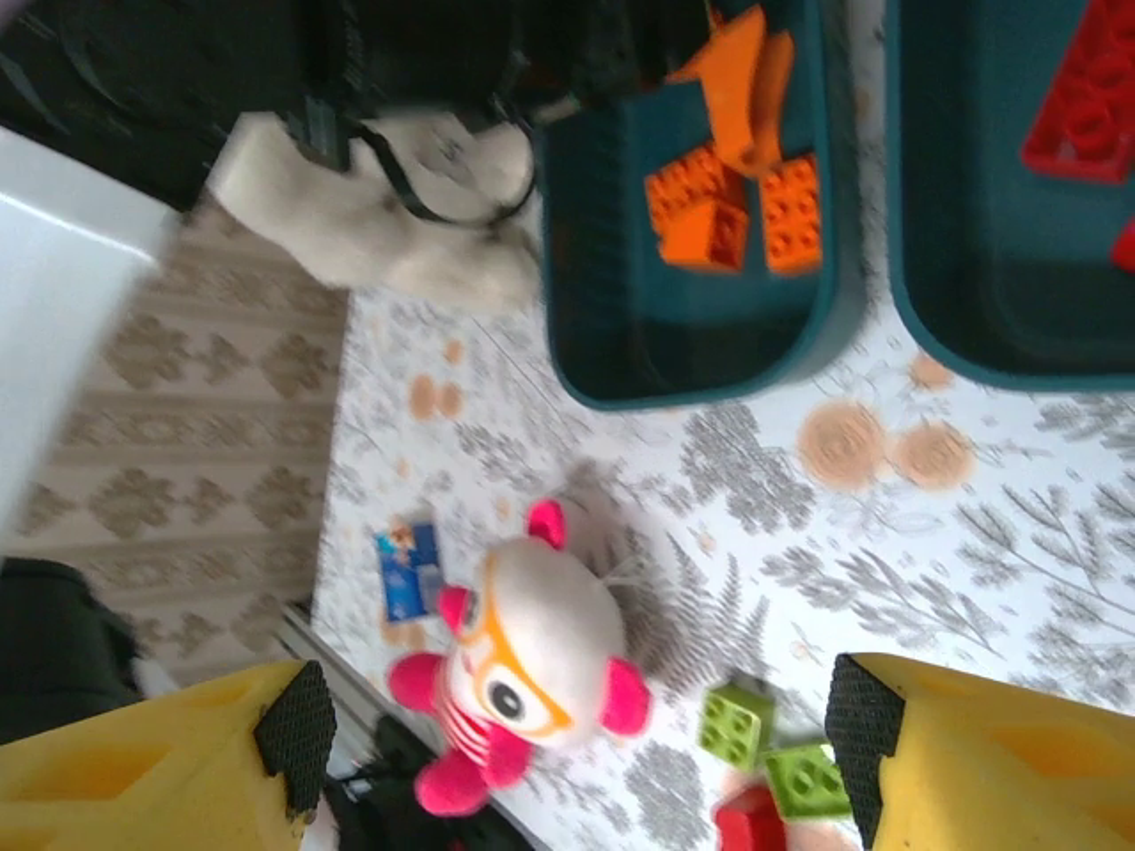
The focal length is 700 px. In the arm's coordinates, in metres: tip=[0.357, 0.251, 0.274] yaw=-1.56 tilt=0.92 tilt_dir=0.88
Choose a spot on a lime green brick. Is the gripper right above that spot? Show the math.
Lime green brick: at (738, 717)
Where the gripper would land: (1030, 553)
Error right in the picture ~ -0.127 m
Error up in the picture ~ -0.085 m
Picture right, in the arm's axes = (cos(yaw), sin(yaw)) = (cos(-1.56), sin(-1.56)) = (0.011, -1.000)
Picture up, in the arm's axes = (-sin(yaw), cos(yaw)) = (1.000, 0.011)
Move = error right * picture right + error up * picture up = -0.127 * (0.011, -1.000) + (-0.085) * (1.000, 0.011) = (-0.086, 0.126) m
Goal = tip + move = (0.357, 0.251) + (-0.086, 0.126) = (0.271, 0.377) m
Distance to move = sqrt((-0.086)**2 + 0.126**2) = 0.153 m
Lined up (within 0.02 m)? 0.153 >= 0.02, so no
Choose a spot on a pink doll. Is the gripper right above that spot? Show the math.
Pink doll: at (534, 674)
Where the gripper would land: (1030, 553)
Error right in the picture ~ -0.214 m
Error up in the picture ~ -0.068 m
Picture right, in the arm's axes = (cos(yaw), sin(yaw)) = (cos(-1.56), sin(-1.56)) = (0.011, -1.000)
Picture up, in the arm's axes = (-sin(yaw), cos(yaw)) = (1.000, 0.011)
Move = error right * picture right + error up * picture up = -0.214 * (0.011, -1.000) + (-0.068) * (1.000, 0.011) = (-0.070, 0.213) m
Goal = tip + move = (0.357, 0.251) + (-0.070, 0.213) = (0.287, 0.464) m
Distance to move = sqrt((-0.070)**2 + 0.213**2) = 0.224 m
Lined up (within 0.02 m)? 0.224 >= 0.02, so no
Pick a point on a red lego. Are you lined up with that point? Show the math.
Red lego: at (751, 825)
Where the gripper would land: (1030, 553)
Error right in the picture ~ -0.118 m
Error up in the picture ~ -0.133 m
Picture right, in the arm's axes = (cos(yaw), sin(yaw)) = (cos(-1.56), sin(-1.56)) = (0.011, -1.000)
Picture up, in the arm's axes = (-sin(yaw), cos(yaw)) = (1.000, 0.011)
Move = error right * picture right + error up * picture up = -0.118 * (0.011, -1.000) + (-0.133) * (1.000, 0.011) = (-0.134, 0.117) m
Goal = tip + move = (0.357, 0.251) + (-0.134, 0.117) = (0.223, 0.368) m
Distance to move = sqrt((-0.134)**2 + 0.117**2) = 0.178 m
Lined up (within 0.02 m)? 0.178 >= 0.02, so no
